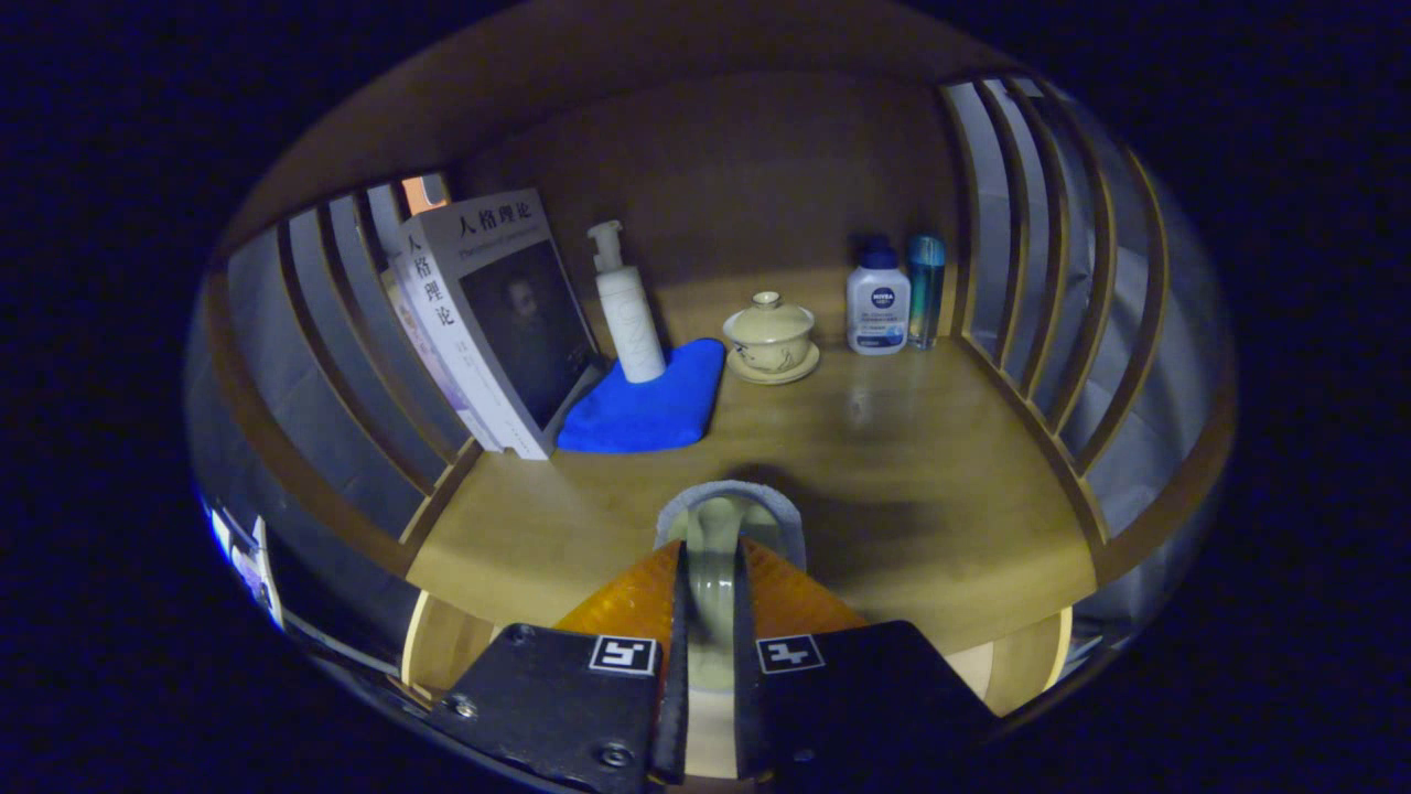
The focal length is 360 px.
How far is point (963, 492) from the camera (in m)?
0.199
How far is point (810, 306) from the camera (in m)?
0.346
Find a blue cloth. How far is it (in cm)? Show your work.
Pixel: (634, 417)
Edge pixels: (561, 429), (717, 385)
Apparent size = sqrt((717 - 561)**2 + (429 - 385)**2) = 162 px
Real size ~ 14.9 cm
Distance from the camera = focal length * real size / apparent size = 360 * 14.9 / 162 = 33.1 cm
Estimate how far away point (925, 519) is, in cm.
19.2
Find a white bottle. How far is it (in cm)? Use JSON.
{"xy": [879, 288], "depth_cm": 28.6}
